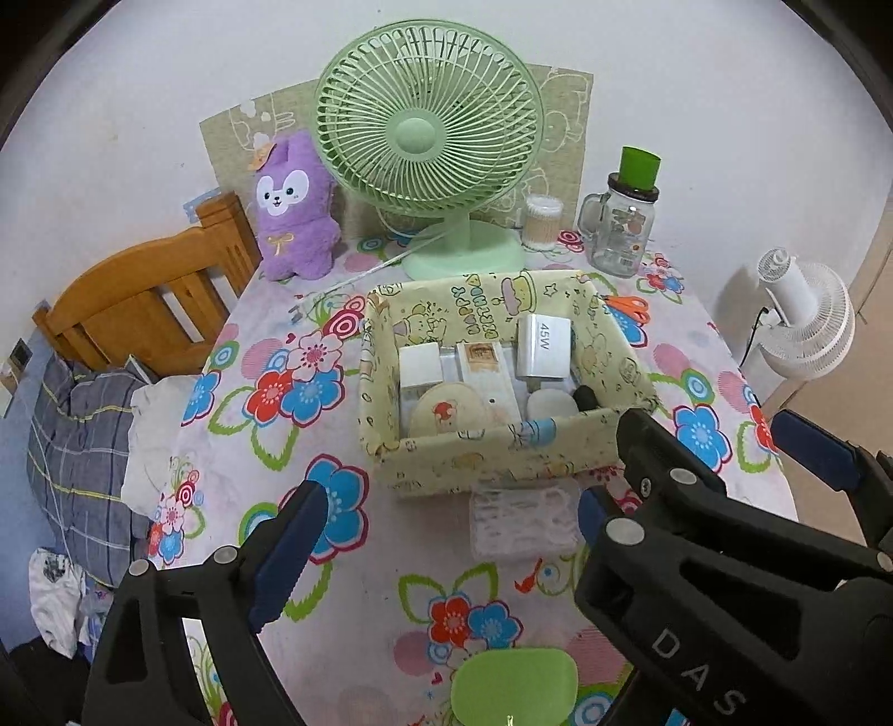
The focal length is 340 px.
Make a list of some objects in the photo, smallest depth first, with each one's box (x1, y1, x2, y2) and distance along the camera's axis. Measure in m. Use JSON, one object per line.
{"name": "clear plastic case", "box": [470, 478, 580, 561], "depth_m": 0.240}
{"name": "round beige compact", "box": [409, 383, 491, 438], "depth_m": 0.279}
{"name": "white power adapter", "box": [517, 314, 571, 379], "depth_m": 0.295}
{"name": "green plastic lid", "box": [618, 146, 661, 190], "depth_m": 0.308}
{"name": "white power adapter", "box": [399, 342, 444, 392], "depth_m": 0.310}
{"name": "glass mason jar mug", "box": [578, 173, 659, 278], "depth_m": 0.374}
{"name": "orange scissors", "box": [604, 296, 650, 326], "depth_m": 0.398}
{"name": "purple plush toy", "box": [256, 131, 340, 280], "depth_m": 0.405}
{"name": "cotton swab container", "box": [521, 194, 563, 251], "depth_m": 0.447}

